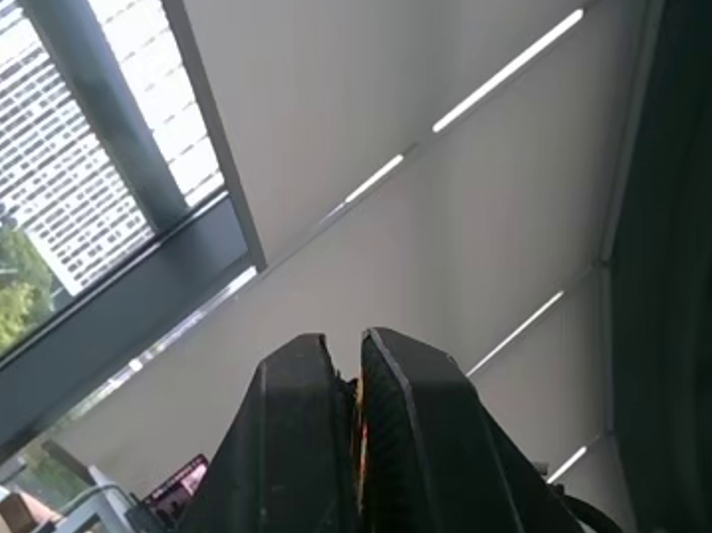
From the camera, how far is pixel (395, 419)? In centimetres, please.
7 cm.
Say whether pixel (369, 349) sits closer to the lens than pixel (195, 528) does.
No.
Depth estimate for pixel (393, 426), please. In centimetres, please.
7 cm.
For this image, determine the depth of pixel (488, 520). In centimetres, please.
6 cm.
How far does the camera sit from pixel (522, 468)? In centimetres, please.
7 cm.
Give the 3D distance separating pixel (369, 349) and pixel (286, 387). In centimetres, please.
2 cm.
